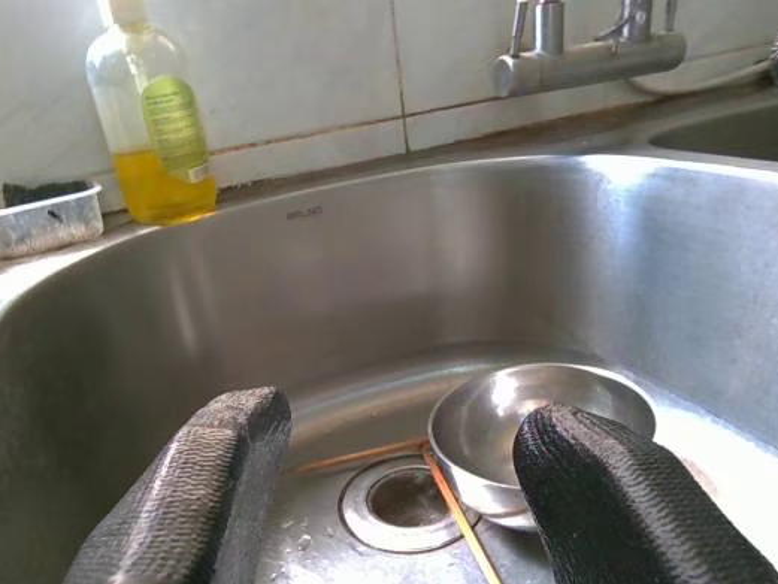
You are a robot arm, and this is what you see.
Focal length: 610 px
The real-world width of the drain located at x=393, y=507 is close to 72mm.
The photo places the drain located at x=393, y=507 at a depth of 438mm.
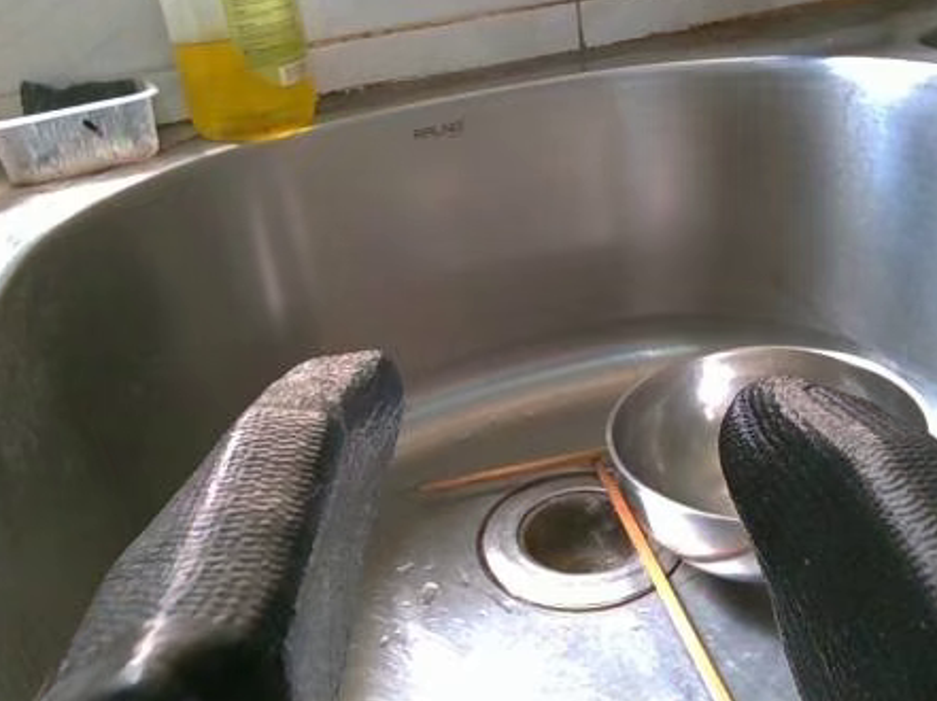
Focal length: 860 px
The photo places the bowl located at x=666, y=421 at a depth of 435mm.
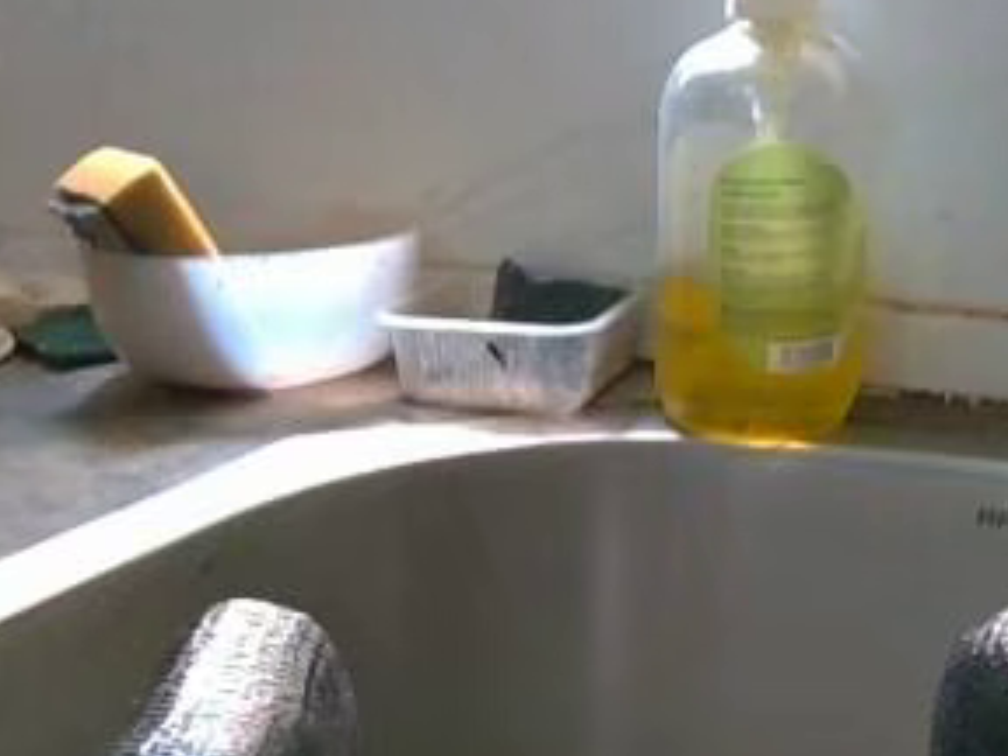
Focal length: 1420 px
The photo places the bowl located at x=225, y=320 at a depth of 494mm.
